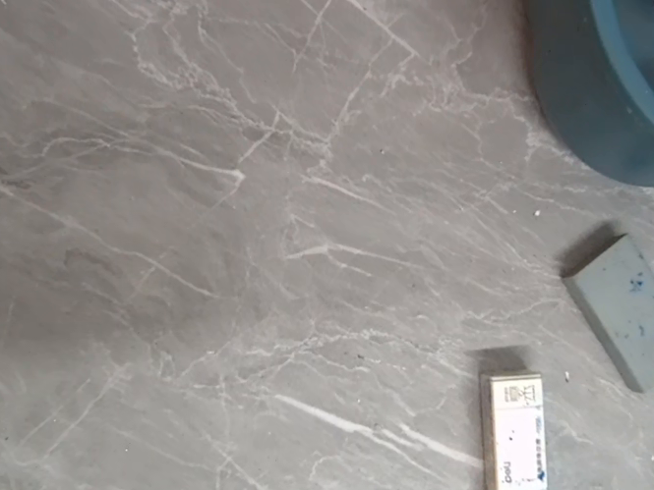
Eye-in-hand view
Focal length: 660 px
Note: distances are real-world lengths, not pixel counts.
The segment joining the spot at x=505, y=273 and the spot at x=363, y=174 has a length of 5.6 centimeters.
Measured point to point, the spot at x=404, y=455 and the spot at x=566, y=285 are 7.6 centimeters apart.
The spot at x=373, y=178 lies at roughly 21.7 centimeters from the camera.
A string stretched from the spot at x=373, y=178 to the spot at x=387, y=232 would measure 1.7 centimeters.
From the lens, the spot at x=387, y=232 is about 21.5 centimeters away.
The spot at x=363, y=174 is at a depth of 21.7 centimeters.
Seen from the camera, the spot at x=404, y=455 lies at a depth of 20.8 centimeters.
